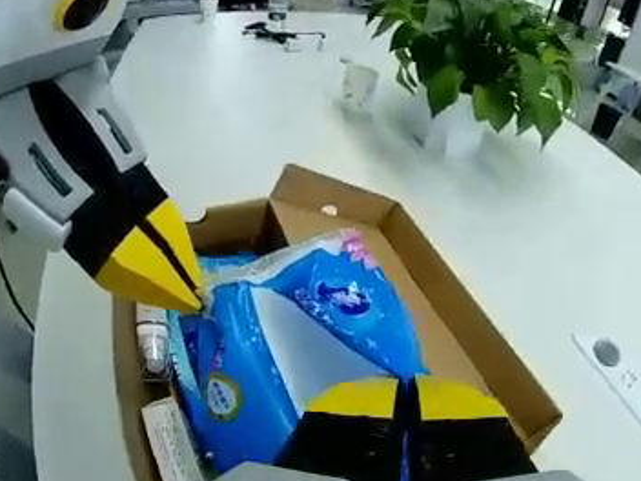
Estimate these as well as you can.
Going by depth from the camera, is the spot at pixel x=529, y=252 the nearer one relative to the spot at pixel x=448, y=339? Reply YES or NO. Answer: NO
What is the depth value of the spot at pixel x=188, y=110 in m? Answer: 0.678
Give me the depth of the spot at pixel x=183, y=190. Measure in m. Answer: 0.506
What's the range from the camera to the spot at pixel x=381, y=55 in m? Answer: 1.075
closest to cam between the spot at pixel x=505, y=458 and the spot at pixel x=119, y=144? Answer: spot at pixel x=505, y=458
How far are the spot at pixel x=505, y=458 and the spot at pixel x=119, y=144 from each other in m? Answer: 0.182
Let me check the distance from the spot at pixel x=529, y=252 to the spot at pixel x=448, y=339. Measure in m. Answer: 0.224
